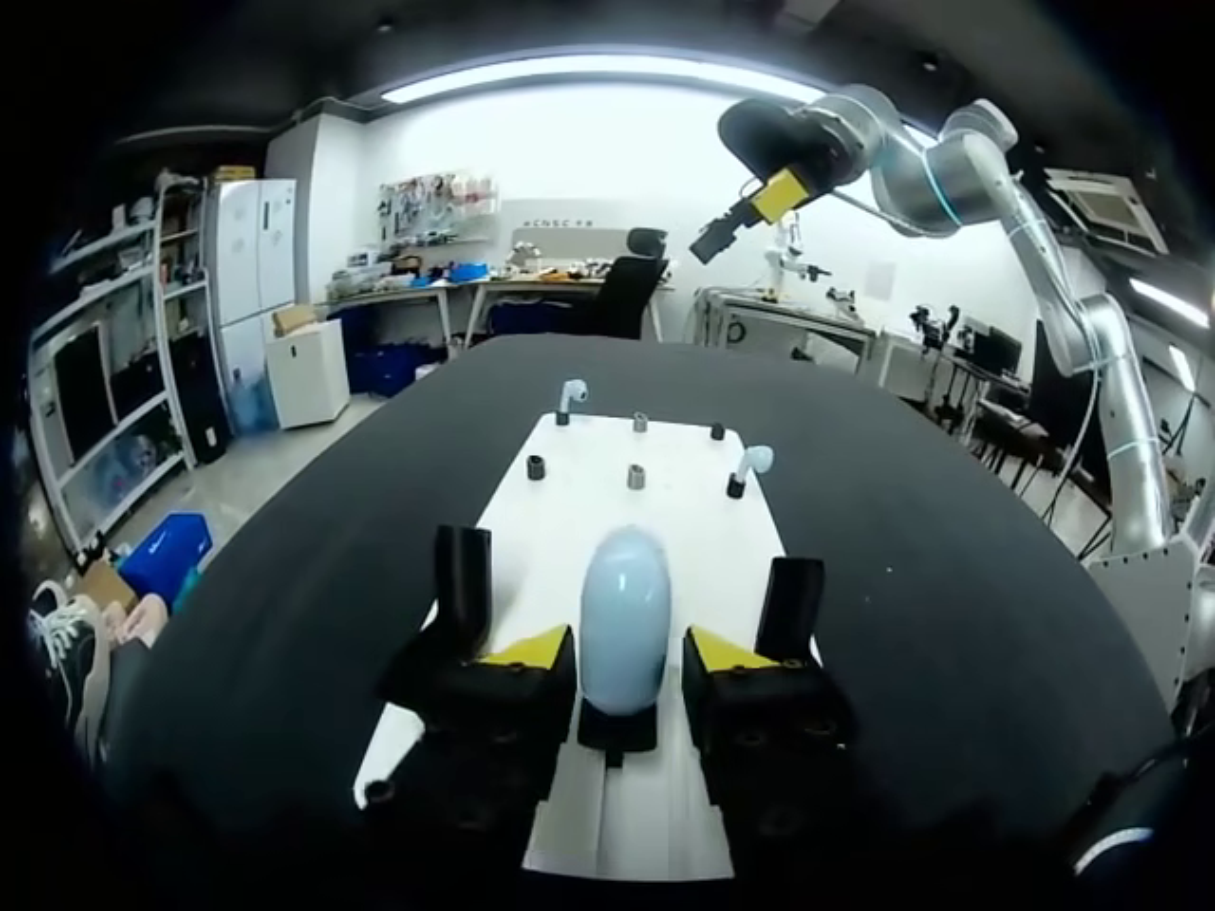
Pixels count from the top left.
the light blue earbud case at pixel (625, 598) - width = 0.02 m
